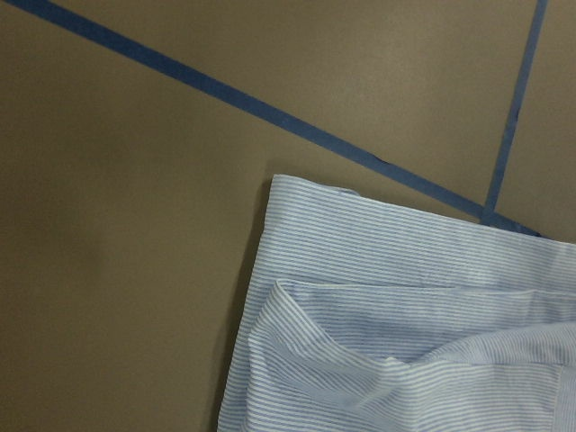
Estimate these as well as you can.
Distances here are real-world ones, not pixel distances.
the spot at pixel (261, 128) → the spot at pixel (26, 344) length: 16.9 centimeters
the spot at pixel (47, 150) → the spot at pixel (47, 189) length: 1.9 centimeters
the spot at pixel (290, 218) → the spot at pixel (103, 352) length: 12.3 centimeters
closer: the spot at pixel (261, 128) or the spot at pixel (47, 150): the spot at pixel (47, 150)
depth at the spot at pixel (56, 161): 21.0 centimeters
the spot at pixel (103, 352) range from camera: 22.2 centimeters
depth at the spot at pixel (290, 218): 24.0 centimeters
